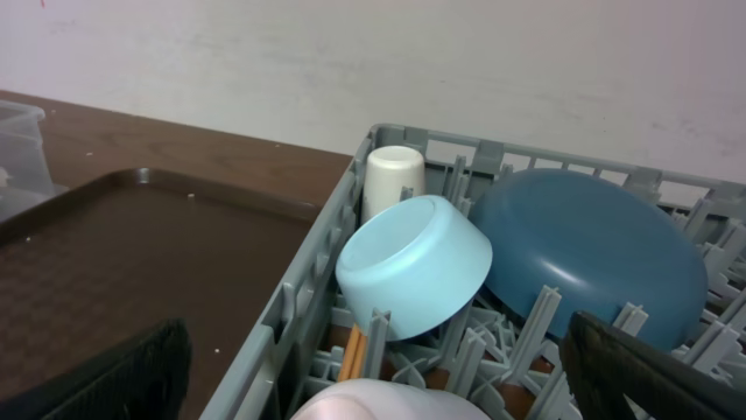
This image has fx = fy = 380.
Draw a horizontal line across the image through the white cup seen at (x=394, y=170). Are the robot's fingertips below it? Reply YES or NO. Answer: YES.
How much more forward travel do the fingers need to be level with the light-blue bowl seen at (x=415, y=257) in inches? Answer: 5.0 inches.
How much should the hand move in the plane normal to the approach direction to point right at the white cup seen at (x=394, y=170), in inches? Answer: 0.9 inches right and 1.8 inches down.
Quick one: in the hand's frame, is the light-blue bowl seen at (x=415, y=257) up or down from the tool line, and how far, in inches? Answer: 2.1 inches down.
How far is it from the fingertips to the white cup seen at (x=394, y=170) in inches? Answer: 10.8 inches.
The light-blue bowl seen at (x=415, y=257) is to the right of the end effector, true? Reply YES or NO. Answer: YES.
